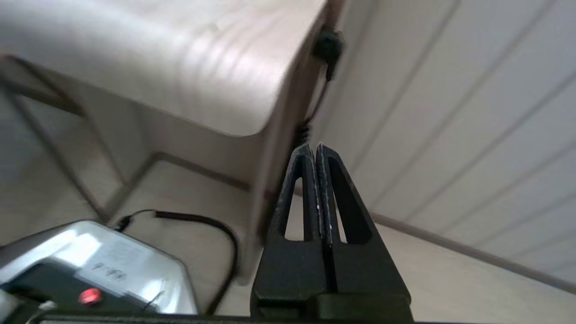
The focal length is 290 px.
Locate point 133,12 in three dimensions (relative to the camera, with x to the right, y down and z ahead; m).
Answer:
(-0.121, -0.115, 0.220)

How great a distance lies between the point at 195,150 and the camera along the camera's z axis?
0.998 meters

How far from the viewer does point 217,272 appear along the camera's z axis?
35.57 inches

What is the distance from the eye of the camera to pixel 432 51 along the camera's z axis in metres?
0.528

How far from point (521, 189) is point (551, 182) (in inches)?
2.36

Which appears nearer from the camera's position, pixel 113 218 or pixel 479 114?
pixel 479 114

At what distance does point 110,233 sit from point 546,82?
913 millimetres

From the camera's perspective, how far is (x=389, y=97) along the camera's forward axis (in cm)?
63.4

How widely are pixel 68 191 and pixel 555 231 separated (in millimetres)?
1487

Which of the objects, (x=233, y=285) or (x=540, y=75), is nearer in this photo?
(x=540, y=75)

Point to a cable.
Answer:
(216, 223)

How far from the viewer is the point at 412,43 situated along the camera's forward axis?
52.8 cm

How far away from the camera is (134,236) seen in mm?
918

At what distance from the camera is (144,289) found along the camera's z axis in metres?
0.583

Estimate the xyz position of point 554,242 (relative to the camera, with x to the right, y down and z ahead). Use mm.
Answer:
(767, 234, 835)

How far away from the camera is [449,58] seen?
527 mm

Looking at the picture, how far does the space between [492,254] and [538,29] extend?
813mm

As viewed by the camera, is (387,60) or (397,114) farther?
(397,114)
